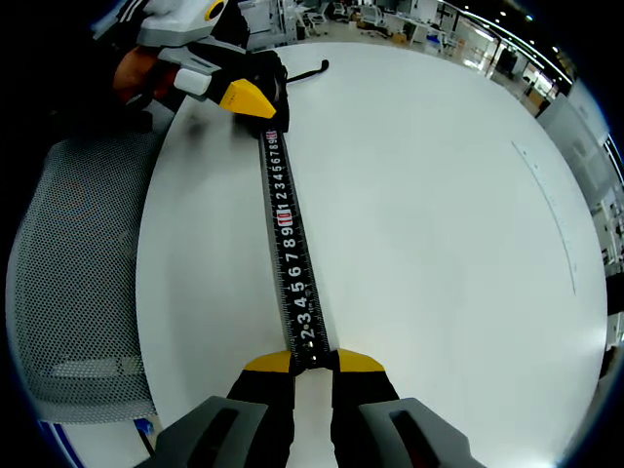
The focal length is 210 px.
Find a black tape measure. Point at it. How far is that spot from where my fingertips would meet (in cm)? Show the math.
Where the fingertips would meet: at (320, 342), depth ≈ 12.5 cm
Black tape measure: at (297, 294), depth ≈ 11.8 cm
Ahead = object depth - fingertip depth = 11.8 - 12.5 = -0.7 cm
Right of the fingertips ≈ -1.3 cm
Down from the fingertips ≈ -3.5 cm
Total distance = sqrt(ahead^2 + right^2 + down^2) = sqrt((-0.7)^2 + (-1.3)^2 + (-3.5)^2) = 3.8 cm
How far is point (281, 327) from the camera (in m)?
0.132
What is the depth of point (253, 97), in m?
0.136
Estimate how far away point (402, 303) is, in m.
0.135
